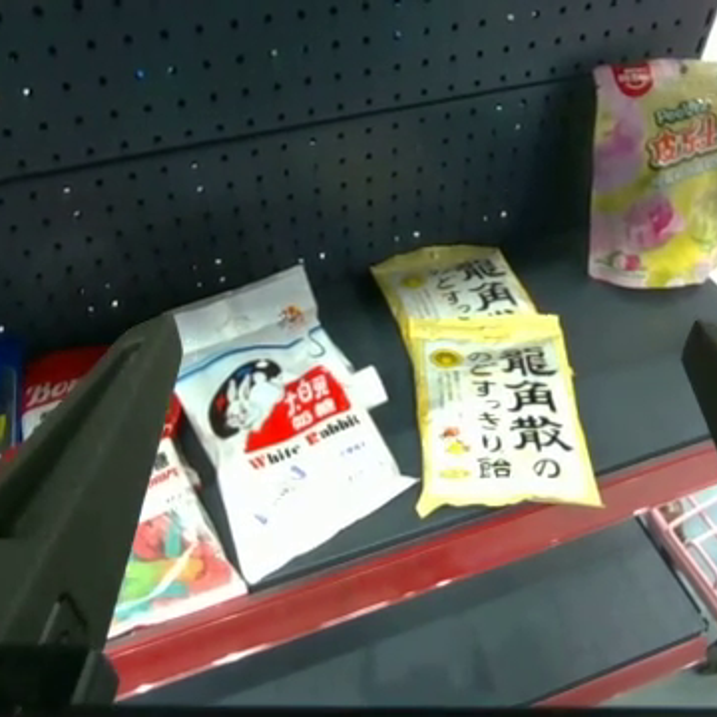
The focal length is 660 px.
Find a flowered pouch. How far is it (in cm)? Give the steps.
Location: (682, 108)
Opposite edges: (679, 284), (684, 59)
Span in pixels = √((684 − 679)² + (284 − 59)²) = 225 px
Actual span ≈ 20.0 cm
Depth = focal length × actual span ÷ span in pixels = 660 × 20.0 ÷ 225 = 58.7 cm
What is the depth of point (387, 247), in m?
0.643
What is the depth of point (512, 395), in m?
0.524
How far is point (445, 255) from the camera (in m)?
0.651
